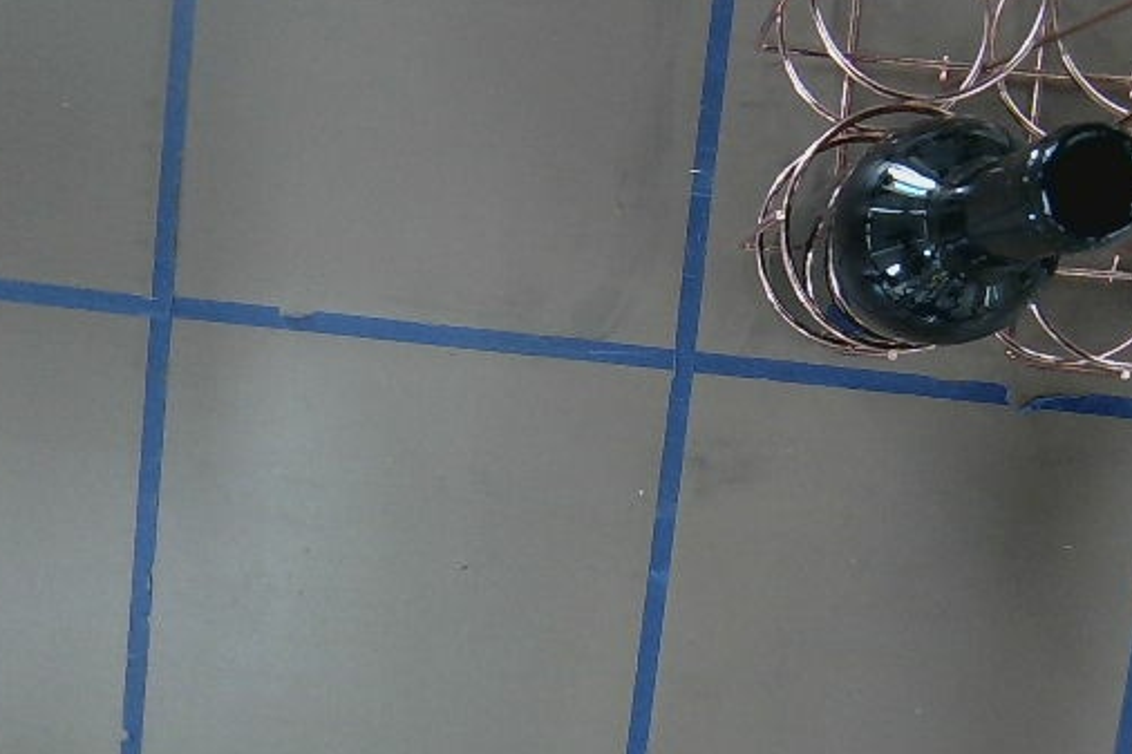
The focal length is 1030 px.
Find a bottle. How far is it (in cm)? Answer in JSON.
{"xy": [956, 220], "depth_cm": 29.1}
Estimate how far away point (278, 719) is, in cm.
50.3
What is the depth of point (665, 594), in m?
0.498
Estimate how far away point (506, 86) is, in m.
0.472
